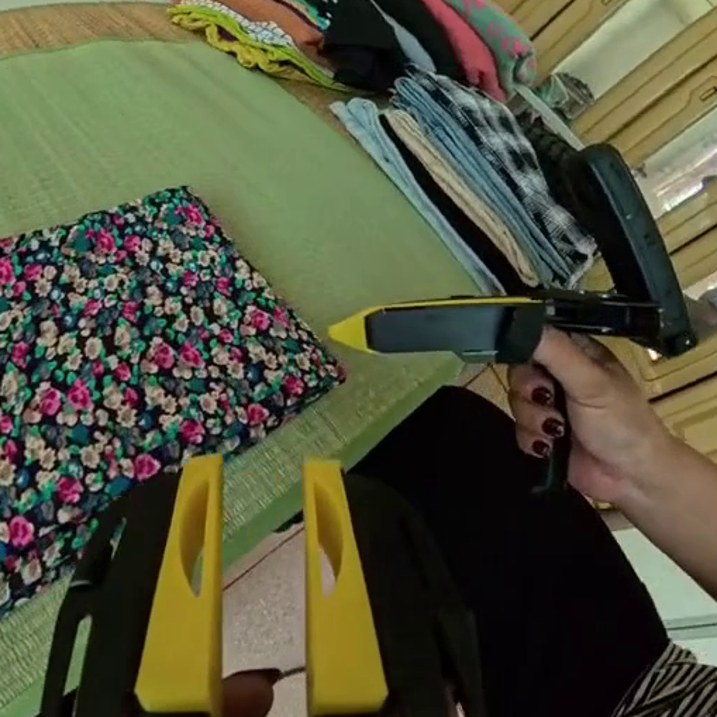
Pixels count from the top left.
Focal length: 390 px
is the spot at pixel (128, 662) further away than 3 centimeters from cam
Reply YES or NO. YES
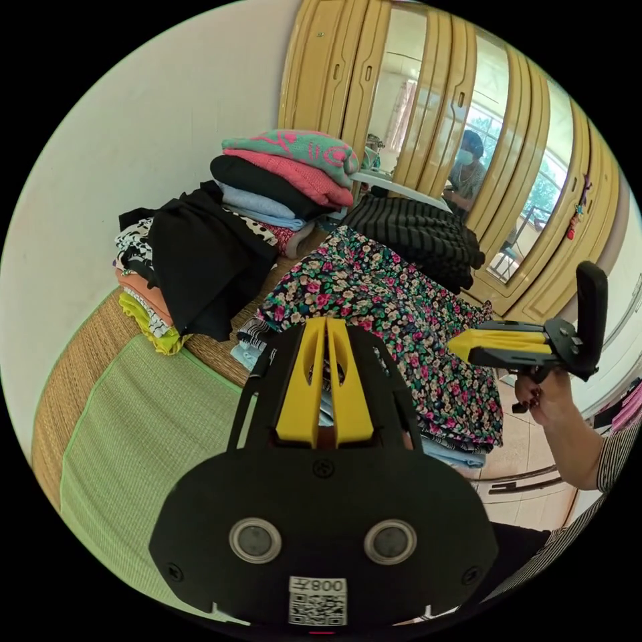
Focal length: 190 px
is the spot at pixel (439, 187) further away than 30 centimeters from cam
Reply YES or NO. YES
